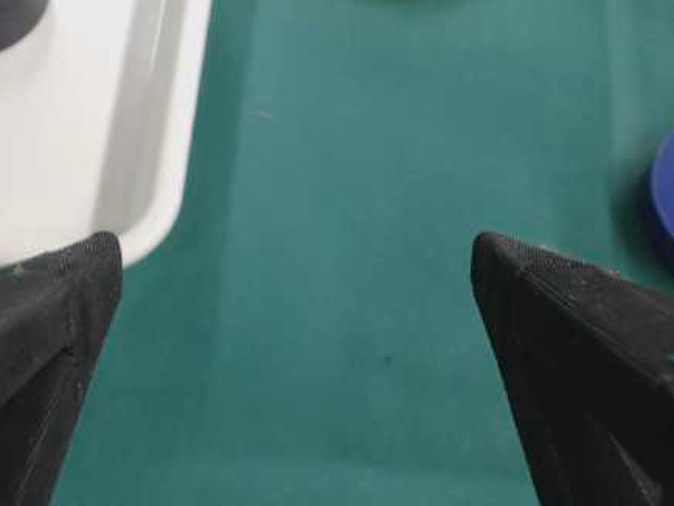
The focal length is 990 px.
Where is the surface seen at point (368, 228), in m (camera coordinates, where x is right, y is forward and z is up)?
(0.013, 0.393, 0.010)

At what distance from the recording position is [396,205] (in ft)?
1.305

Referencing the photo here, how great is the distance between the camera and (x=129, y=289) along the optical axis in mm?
380

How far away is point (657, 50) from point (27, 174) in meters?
0.273

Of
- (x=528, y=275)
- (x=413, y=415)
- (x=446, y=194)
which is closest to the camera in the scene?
(x=528, y=275)

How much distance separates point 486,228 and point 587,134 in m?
0.062

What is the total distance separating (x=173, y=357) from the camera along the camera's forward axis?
1.212ft

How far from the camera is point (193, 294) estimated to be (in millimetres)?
380

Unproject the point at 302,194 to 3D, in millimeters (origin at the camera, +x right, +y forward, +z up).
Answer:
(-14, 398, 24)

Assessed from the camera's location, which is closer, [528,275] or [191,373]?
[528,275]

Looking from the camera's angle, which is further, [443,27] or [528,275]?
[443,27]

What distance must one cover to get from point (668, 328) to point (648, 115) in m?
0.324

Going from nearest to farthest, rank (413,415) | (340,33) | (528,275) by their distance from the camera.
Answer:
(528,275), (413,415), (340,33)

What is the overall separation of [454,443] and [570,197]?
11.2 cm

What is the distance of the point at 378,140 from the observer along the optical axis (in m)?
0.410

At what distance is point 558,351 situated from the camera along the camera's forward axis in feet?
0.423

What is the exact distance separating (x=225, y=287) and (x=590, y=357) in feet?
0.897

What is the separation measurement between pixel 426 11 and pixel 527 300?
0.319 m

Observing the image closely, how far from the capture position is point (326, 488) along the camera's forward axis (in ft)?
1.156

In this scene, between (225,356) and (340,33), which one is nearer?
(225,356)

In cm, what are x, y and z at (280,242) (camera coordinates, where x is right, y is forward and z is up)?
(-2.2, 39.0, 0.4)

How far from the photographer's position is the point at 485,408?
0.366 m

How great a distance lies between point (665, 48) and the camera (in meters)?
0.431
